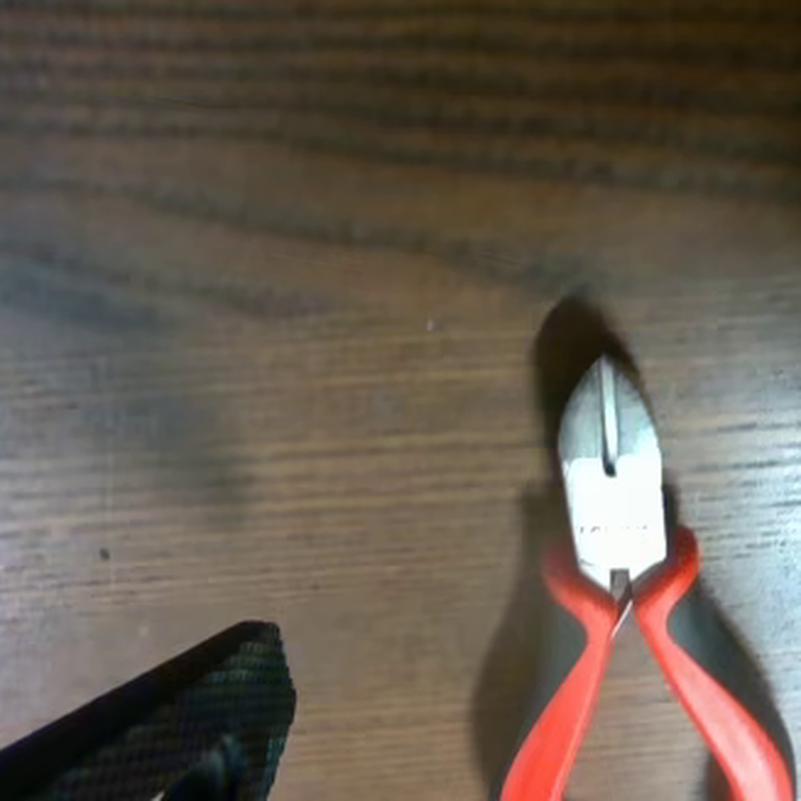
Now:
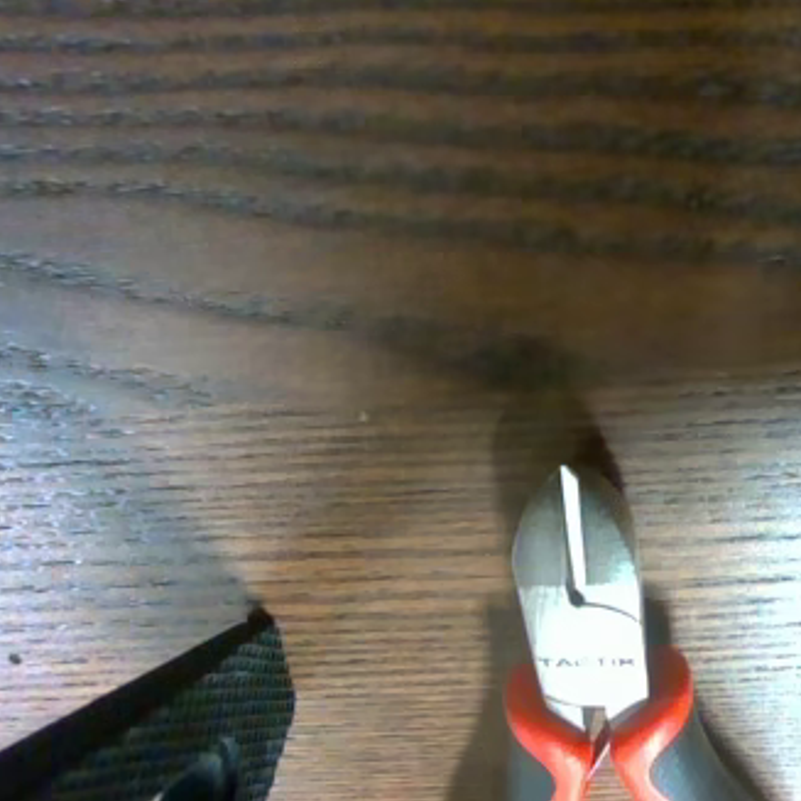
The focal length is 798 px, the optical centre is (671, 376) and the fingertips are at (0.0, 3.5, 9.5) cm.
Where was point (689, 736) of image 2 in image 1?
[695, 599]
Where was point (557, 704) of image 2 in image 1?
[588, 567]
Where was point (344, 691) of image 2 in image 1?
[395, 578]
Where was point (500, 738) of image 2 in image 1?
[535, 607]
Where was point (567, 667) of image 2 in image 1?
[598, 533]
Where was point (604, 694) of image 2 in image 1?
[629, 554]
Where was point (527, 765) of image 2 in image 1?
[563, 621]
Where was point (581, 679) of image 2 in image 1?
[611, 541]
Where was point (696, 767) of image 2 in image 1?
[702, 629]
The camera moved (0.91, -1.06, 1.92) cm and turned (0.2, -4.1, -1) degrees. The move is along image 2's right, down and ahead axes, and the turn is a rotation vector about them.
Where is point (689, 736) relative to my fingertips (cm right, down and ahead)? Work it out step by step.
In image 1: (695, 599)
Lens distortion: small
Without the rotation = (695, 599) rotated by (-0.2, 4.1, 1) degrees = (748, 604)
Disparity in y = 604 - 736 = -132 px
Pixels from centre = 604 - 376 = 228 px
Depth = (focal length · move down - pixels from centre · move ahead) / disparity = (798 · (-1.06) - 228 · 1.92) / (-132) = (-845.88 - 437.76) / (-132) = -1283.64 / (-132) = 9.7 cm
Right of the camera = (x - centre x) · depth / focal length = (689 - 671) · 9.7 / 798 = 0.2 cm
Down from the camera = (y - centre y) · depth / focal length = (736 - 376) · 9.7 / 798 = 4.4 cm
Offset = (right, down, depth) - fingertips = (0.2, 4.4, 9.7) - (0.0, 3.5, 9.5) = (0.2, 0.9, 0.2) cm
Between the fingers? yes
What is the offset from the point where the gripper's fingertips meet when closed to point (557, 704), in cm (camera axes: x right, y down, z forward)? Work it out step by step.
In image 1: (588, 567)
Lens distortion: small
Without the rotation = (588, 567) rotated by (-0.2, 4.1, 1) degrees = (642, 568)
Disparity in y = 568 - 704 = -136 px
Pixels from centre = 568 - 376 = 192 px
Depth = (focal length · move down - pixels from centre · move ahead) / disparity = (798 · (-1.06) - 192 · 1.92) / (-136) = (-845.88 - 368.64) / (-136) = -1214.52 / (-136) = 8.9 cm
Right of the camera = (x - centre x) · depth / focal length = (557 - 671) · 8.9 / 798 = -1.3 cm
Down from the camera = (y - centre y) · depth / focal length = (704 - 376) · 8.9 / 798 = 3.7 cm
Offset = (right, down, depth) - fingertips = (-1.3, 3.7, 8.9) - (0.0, 3.5, 9.5) = (-1.3, 0.2, -0.6) cm
Between the fingers? yes
